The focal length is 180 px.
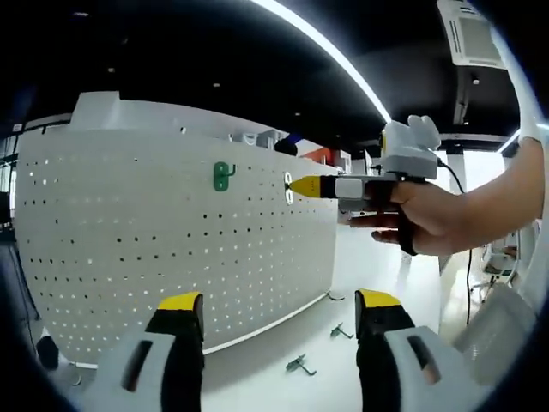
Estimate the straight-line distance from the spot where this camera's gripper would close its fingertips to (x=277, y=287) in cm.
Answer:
25.5

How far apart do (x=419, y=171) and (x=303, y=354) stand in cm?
32.7

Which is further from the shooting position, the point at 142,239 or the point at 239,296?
the point at 239,296

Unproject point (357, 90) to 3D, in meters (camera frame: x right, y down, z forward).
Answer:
(1.374, -2.050, 2.401)

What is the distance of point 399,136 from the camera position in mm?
150

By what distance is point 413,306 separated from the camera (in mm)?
343

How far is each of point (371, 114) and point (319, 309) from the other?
401.0 centimetres

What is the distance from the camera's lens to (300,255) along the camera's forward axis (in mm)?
397

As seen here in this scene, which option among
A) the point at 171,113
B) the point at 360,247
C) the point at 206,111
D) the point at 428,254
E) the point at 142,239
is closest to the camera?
the point at 428,254

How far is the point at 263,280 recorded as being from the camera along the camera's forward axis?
0.328 metres

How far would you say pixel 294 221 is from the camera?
37.6 cm

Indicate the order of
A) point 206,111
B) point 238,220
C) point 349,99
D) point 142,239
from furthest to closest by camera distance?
point 349,99 → point 206,111 → point 238,220 → point 142,239

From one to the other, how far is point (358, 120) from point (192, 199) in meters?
4.206

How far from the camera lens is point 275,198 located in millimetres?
338

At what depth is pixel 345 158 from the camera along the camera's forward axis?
456.2 centimetres

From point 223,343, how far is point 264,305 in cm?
11.9

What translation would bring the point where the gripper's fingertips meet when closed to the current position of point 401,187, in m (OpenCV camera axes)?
(0.129, -0.073, 0.029)

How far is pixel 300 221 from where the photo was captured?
390 millimetres

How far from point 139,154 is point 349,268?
785mm

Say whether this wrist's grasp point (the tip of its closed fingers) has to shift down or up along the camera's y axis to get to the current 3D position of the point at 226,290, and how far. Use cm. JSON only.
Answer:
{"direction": "down", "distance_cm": 8.4}

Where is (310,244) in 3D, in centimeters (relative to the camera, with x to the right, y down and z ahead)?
(8.0, 8.1, 42.1)

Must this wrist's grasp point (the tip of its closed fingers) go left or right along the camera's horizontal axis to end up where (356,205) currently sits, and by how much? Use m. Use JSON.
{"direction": "right", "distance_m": 0.094}

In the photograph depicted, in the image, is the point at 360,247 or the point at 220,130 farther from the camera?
the point at 220,130

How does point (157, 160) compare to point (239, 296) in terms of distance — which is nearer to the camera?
point (157, 160)

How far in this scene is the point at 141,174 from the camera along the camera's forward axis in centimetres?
18.1

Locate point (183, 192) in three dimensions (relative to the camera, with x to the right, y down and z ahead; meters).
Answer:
(-0.128, -0.024, 0.223)

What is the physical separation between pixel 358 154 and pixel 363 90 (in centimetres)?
328.0
